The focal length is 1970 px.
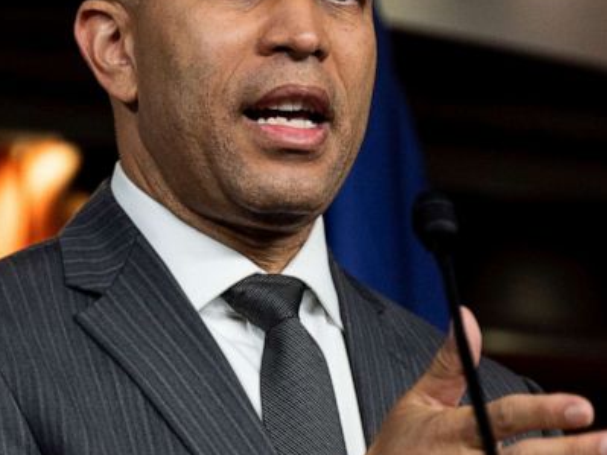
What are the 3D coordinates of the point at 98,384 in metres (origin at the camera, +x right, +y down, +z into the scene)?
(-0.18, 0.14, 1.78)

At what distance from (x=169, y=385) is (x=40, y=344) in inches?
4.9

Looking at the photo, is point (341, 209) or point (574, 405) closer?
point (574, 405)

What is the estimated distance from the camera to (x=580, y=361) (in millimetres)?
6137

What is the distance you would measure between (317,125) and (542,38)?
274cm

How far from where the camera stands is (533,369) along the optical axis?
20.0ft

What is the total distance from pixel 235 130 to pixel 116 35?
23 centimetres

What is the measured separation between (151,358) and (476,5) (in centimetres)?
278

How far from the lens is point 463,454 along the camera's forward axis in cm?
130

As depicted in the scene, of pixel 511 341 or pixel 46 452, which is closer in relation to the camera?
pixel 46 452

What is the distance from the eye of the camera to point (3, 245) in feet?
17.6

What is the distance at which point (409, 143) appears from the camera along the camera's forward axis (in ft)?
12.2

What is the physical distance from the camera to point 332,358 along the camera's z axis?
6.46 ft

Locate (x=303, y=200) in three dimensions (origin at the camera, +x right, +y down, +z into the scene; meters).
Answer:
(0.00, -0.03, 1.93)

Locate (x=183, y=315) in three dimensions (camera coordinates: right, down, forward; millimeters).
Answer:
(-112, 83, 1847)

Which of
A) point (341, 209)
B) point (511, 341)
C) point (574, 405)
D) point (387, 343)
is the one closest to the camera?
point (574, 405)

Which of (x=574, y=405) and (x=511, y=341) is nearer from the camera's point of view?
(x=574, y=405)

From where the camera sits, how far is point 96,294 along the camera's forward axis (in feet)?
6.14

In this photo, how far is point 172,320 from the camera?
6.04 ft

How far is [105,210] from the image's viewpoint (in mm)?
2018

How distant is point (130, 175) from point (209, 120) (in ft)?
0.48

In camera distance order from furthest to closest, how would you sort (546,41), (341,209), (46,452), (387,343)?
1. (546,41)
2. (341,209)
3. (387,343)
4. (46,452)

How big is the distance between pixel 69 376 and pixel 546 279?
4.51 meters
